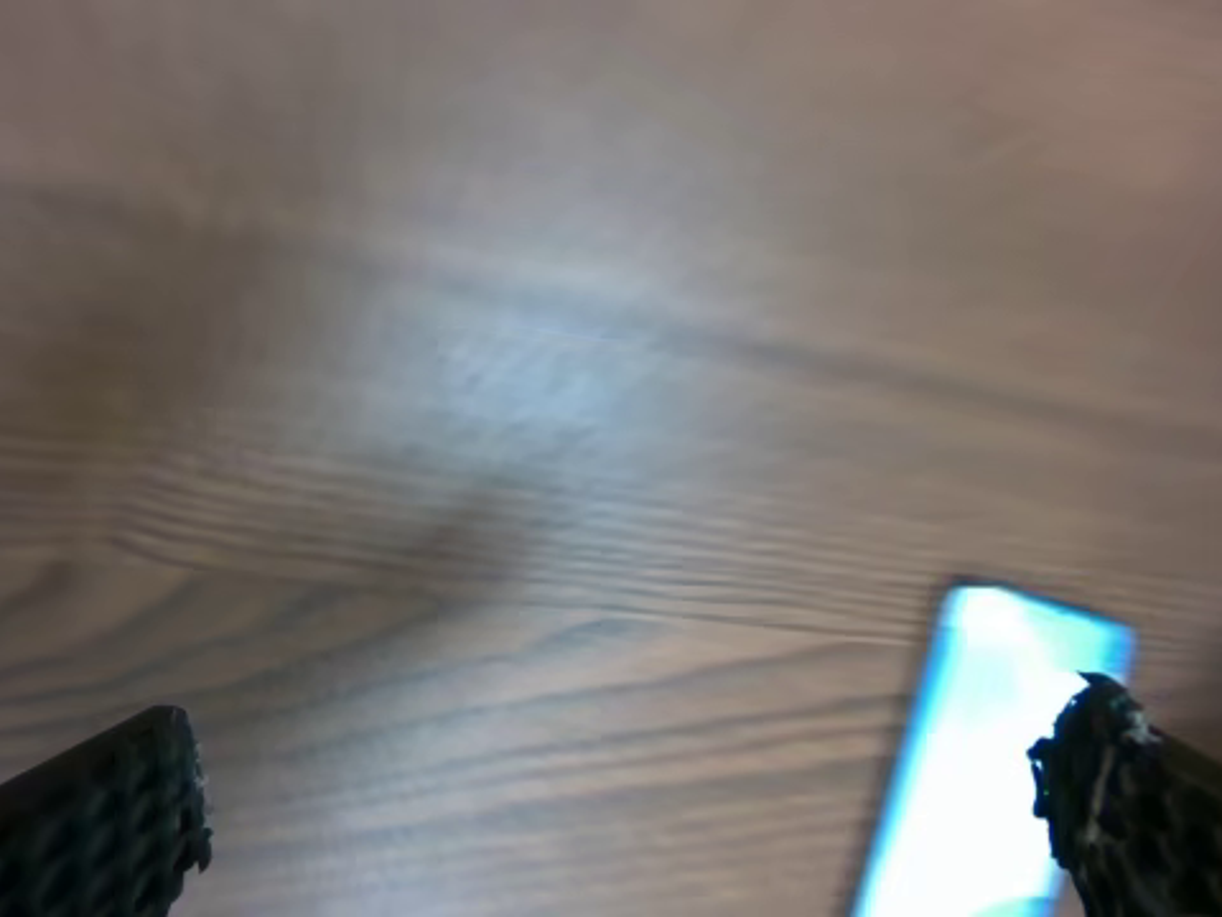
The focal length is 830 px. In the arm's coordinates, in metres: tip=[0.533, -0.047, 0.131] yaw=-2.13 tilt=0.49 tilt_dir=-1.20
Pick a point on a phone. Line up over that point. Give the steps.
Phone: at (961, 862)
Going straight down, the gripper lands at: (444, 547)
Offset right in the image ~ 0.174 m
Offset up in the image ~ -0.116 m
Image right, in the arm's axes = (cos(yaw), sin(yaw)) = (cos(-2.13), sin(-2.13)) = (-0.531, -0.848)
Image up, in the arm's axes = (-sin(yaw), cos(yaw)) = (0.848, -0.531)
Move = offset right * image right + offset up * image up = 0.174 * (-0.531, -0.848) + (-0.116) * (0.848, -0.531) = (-0.191, -0.086) m
Target = tip + move = (0.533, -0.047) + (-0.191, -0.086) = (0.342, -0.133) m
Length of the move = sqrt((-0.191)**2 + (-0.086)**2) = 0.209 m
Already lined up (within 0.02 m)? 0.209 >= 0.02, so no
